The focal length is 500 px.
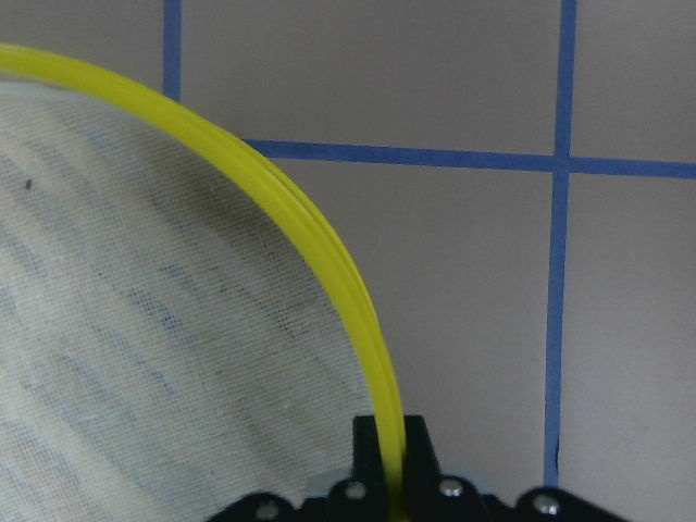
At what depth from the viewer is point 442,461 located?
12.20 inches

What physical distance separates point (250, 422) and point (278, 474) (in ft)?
0.063

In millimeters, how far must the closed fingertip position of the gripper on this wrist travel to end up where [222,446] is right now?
53

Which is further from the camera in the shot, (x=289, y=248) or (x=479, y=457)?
(x=479, y=457)

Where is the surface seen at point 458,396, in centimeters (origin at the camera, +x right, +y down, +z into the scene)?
(6.4, 8.5, 30.9)

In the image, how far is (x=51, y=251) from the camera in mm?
154

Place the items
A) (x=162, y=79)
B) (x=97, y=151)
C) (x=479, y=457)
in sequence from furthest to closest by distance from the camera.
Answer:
(x=479, y=457) → (x=162, y=79) → (x=97, y=151)

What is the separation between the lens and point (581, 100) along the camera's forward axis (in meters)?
0.309

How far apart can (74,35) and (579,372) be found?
1.188 ft

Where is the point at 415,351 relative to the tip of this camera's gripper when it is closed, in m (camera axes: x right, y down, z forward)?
(0.027, -0.003, 0.147)

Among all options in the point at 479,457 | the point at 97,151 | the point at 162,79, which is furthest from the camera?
the point at 479,457

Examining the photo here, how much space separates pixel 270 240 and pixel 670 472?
1.051 feet

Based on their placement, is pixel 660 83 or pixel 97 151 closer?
pixel 97 151

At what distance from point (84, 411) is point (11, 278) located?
0.047 m

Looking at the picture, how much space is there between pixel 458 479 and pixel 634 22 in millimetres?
314

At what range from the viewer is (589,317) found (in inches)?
12.36

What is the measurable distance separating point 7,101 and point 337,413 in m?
0.133

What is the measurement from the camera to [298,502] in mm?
160

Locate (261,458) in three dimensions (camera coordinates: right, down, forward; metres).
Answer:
(-0.030, 0.064, 0.161)

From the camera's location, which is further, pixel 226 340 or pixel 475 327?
pixel 475 327

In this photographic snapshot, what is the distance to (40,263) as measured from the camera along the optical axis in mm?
154

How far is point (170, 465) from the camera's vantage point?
16.0 centimetres

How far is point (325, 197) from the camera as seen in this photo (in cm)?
29.9

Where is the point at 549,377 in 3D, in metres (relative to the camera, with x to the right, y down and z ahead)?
(0.122, 0.075, 0.313)

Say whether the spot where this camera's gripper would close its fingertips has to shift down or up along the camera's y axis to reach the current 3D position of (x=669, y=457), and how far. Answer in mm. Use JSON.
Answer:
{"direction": "down", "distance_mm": 68}

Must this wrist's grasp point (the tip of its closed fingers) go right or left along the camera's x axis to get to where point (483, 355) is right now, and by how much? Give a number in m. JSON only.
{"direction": "right", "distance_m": 0.069}

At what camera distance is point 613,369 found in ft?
1.038
